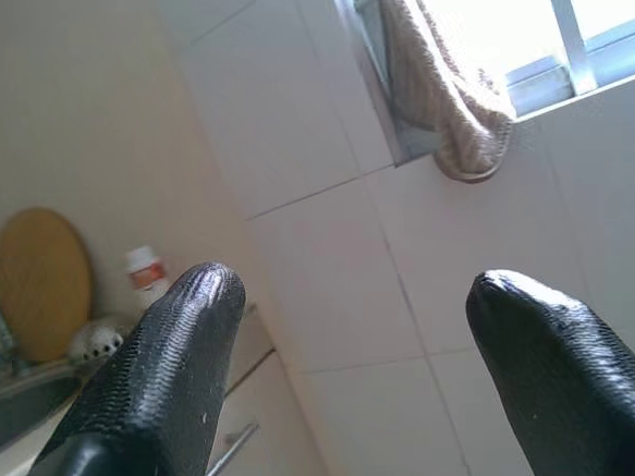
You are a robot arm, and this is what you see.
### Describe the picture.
Two black gripper fingers frame a tilted view of a pale tiled wall with a window and a hanging cloth, while a round wooden board, a small container with a white cap and a sink edge are blurred at the left.

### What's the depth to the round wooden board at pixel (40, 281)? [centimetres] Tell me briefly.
Approximately 87.8 cm.

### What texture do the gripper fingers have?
They are shiny black with fine ridges.

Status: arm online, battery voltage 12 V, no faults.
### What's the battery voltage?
The battery voltage is 12 V.

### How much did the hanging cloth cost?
Can't tell from the photo.

